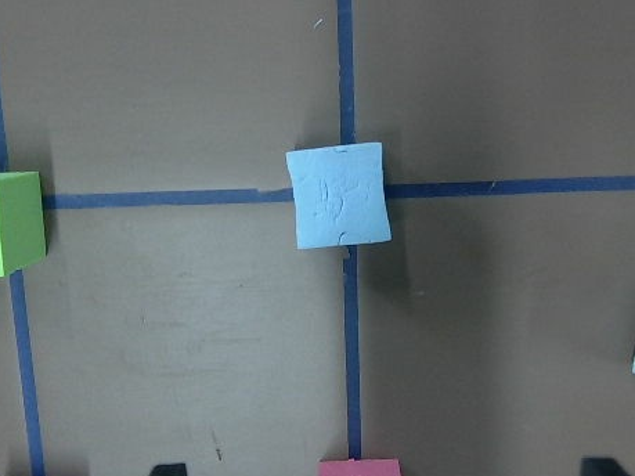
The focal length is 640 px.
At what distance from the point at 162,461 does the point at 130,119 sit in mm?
231

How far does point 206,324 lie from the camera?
0.427 meters

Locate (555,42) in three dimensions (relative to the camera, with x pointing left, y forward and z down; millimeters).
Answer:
(-148, 397, -122)

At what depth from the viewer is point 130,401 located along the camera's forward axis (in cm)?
43.6

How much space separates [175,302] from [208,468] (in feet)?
0.390

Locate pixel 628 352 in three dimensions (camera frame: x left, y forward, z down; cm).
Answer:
(-20.8, 42.3, 7.6)

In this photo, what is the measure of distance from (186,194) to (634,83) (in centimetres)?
29.2

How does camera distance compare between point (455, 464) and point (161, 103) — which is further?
point (455, 464)

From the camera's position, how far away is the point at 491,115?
1.325ft

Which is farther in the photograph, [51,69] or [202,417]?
[202,417]

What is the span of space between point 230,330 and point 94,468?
0.138m

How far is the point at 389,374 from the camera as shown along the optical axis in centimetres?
42.9

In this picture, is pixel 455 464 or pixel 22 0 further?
pixel 455 464

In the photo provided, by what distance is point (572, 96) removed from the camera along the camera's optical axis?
1.316ft

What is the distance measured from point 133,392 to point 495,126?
0.296 metres

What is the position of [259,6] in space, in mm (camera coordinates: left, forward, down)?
(36, 398, -143)

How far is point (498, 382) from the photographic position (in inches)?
16.87

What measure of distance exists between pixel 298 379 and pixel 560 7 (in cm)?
29.1

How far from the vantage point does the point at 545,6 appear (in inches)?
15.51

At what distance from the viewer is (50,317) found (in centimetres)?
42.9

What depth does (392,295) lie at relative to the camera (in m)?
0.421
